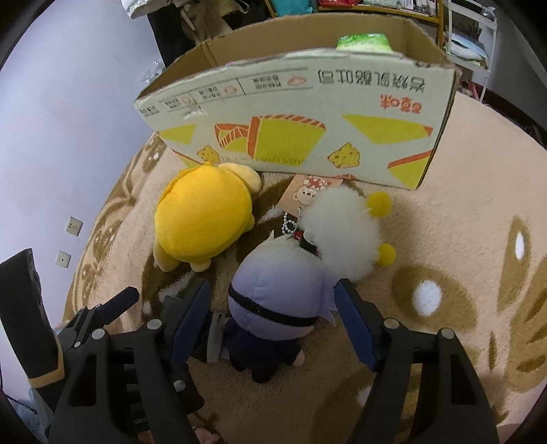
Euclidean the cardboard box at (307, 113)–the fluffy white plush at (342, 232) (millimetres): 75
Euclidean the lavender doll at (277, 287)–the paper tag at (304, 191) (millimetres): 91
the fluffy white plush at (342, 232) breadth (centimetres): 3.9
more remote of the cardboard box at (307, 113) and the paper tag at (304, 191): paper tag
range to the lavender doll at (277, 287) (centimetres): 11.8
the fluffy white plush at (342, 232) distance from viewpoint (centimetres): 11.6
